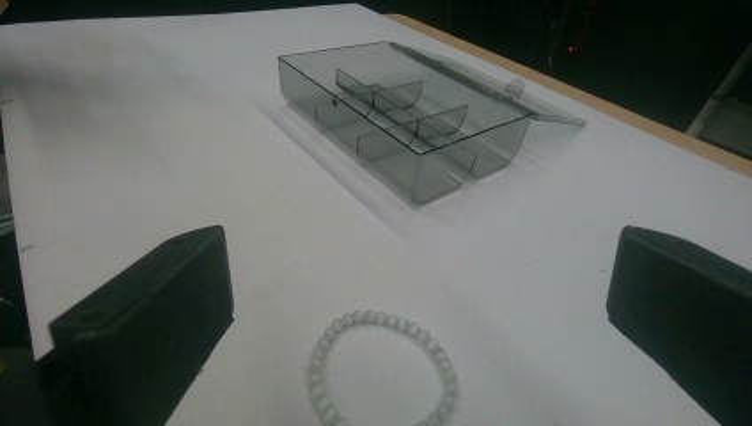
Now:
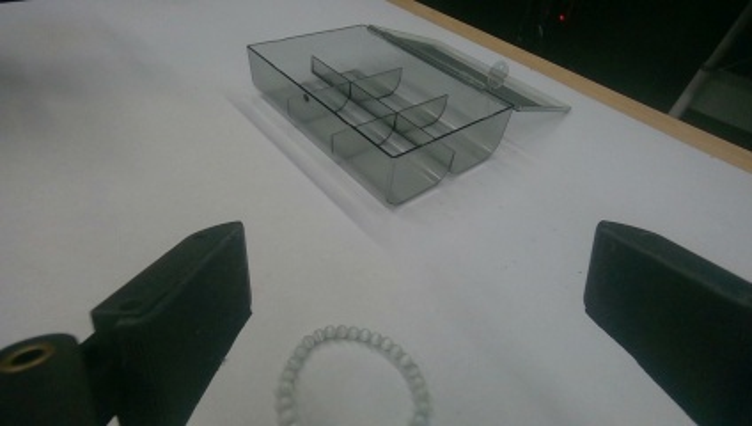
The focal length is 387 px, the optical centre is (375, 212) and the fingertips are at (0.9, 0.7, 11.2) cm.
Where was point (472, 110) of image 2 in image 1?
[491, 119]
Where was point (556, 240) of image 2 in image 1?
[576, 241]
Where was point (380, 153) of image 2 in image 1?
[406, 152]
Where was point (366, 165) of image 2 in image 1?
[390, 167]
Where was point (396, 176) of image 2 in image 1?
[421, 175]
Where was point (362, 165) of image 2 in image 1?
[386, 167]
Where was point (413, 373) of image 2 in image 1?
[440, 357]
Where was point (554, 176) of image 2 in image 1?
[572, 183]
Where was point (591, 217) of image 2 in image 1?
[611, 221]
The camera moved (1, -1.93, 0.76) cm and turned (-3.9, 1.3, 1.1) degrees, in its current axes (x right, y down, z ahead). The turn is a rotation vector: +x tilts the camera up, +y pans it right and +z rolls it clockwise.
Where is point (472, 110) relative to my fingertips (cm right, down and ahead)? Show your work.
Match in image 1: (491, 119)
Lens distortion: small
Without the rotation = (491, 119) rotated by (3.9, -1.3, -1.1) degrees = (482, 89)
Disparity in y = 89 - 110 = -21 px
Pixels from centre = 89 - 212 = -123 px
Depth = (focal length * move down - pixels from centre * move ahead) / disparity = (387 * (-1.93) - (-123) * 0.76) / (-21) = (-746.91 - (-93.48)) / (-21) = -653.43 / (-21) = 31.1 cm
Right of the camera = (x - centre x) * depth / focal length = (472 - 375) * 31.1 / 387 = 7.8 cm
Down from the camera = (y - centre y) * depth / focal length = (110 - 212) * 31.1 / 387 = -8.2 cm
Offset = (right, down, depth) - fingertips = (7.8, -8.2, 31.1) - (0.9, 0.7, 11.2) = (6.9, -8.9, 19.9) cm
Would the fingertips close on that exact spot? no
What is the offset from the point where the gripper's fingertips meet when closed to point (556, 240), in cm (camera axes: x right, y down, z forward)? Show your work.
Match in image 1: (576, 241)
Lens distortion: small
Without the rotation = (576, 241) rotated by (3.9, -1.3, -1.1) degrees = (565, 211)
Disparity in y = 211 - 240 = -29 px
Pixels from centre = 211 - 212 = -1 px
Depth = (focal length * move down - pixels from centre * move ahead) / disparity = (387 * (-1.93) - (-1) * 0.76) / (-29) = (-746.91 - (-0.76)) / (-29) = -746.15 / (-29) = 25.7 cm
Right of the camera = (x - centre x) * depth / focal length = (556 - 375) * 25.7 / 387 = 12.0 cm
Down from the camera = (y - centre y) * depth / focal length = (240 - 212) * 25.7 / 387 = 1.9 cm
Offset = (right, down, depth) - fingertips = (12.0, 1.9, 25.7) - (0.9, 0.7, 11.2) = (11.1, 1.2, 14.5) cm
Would the fingertips close on that exact spot? no
